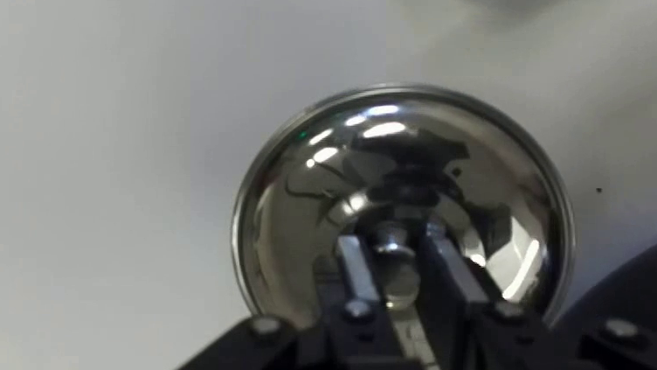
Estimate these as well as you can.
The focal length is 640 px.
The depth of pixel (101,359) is 0.280 meters.
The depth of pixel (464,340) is 0.133 meters.
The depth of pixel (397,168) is 0.189 meters.
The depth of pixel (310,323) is 0.199 meters.
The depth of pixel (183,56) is 0.246 meters.
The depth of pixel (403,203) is 0.189 meters.
